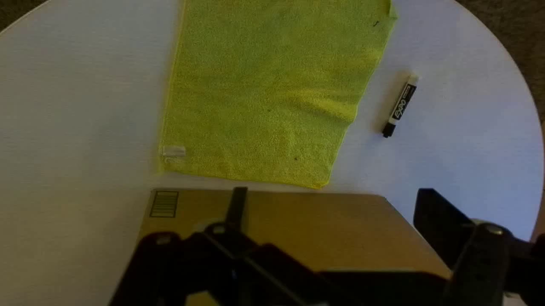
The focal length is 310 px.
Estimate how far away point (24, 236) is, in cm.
55.1
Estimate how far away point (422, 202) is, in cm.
15.4
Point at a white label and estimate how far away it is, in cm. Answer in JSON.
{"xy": [173, 151], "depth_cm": 52.4}
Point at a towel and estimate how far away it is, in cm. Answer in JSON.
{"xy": [277, 58], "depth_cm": 49.1}
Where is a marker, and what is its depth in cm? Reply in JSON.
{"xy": [409, 87], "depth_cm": 54.6}
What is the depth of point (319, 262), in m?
0.417
